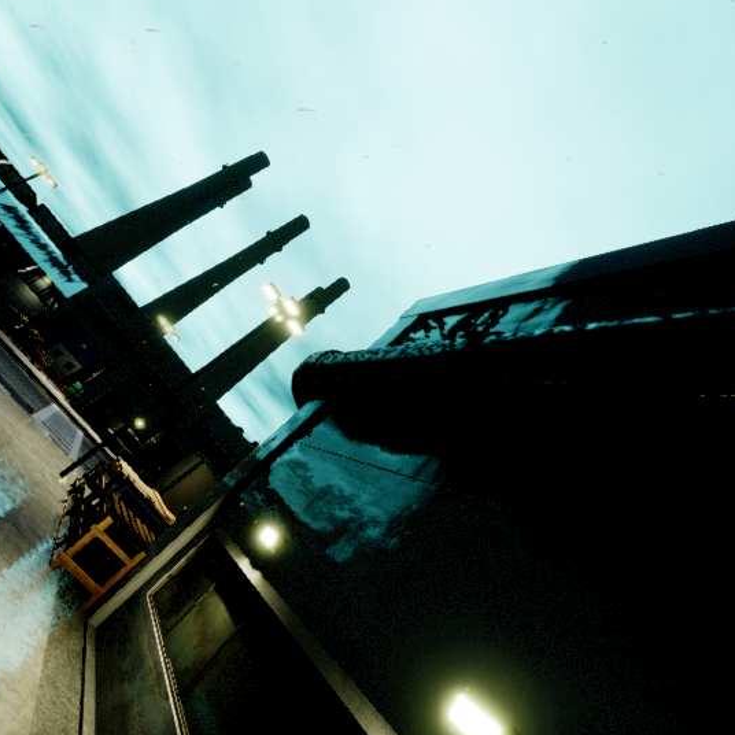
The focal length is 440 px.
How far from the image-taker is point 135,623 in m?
7.53

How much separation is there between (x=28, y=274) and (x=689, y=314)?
57.5 meters

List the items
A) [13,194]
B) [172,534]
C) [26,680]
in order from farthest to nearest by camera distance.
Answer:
1. [13,194]
2. [172,534]
3. [26,680]

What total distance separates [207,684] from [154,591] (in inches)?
131

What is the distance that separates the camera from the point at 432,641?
4.22 metres

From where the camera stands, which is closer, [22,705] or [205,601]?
[22,705]

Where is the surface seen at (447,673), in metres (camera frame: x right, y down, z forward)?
(0.68, 2.63, 3.89)

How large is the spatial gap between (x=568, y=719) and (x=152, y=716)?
16.3 ft

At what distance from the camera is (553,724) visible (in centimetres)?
319

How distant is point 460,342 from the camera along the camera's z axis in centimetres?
632

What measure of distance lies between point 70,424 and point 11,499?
23355 mm

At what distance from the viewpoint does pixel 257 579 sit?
660 cm

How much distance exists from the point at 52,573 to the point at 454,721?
8.04 m

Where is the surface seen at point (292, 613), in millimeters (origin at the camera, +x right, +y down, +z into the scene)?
(-939, 3063, 5574)

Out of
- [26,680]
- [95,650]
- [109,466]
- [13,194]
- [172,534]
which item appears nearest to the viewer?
[26,680]

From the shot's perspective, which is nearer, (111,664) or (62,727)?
(62,727)

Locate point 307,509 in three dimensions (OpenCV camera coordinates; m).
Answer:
(-1.01, 2.38, 7.46)

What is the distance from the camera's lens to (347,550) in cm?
599

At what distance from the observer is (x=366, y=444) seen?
819cm

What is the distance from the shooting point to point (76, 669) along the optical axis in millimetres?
6686

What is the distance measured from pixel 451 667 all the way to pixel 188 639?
14.7ft

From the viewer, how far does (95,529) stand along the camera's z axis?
8578mm

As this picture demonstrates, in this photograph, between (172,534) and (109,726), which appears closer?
(109,726)
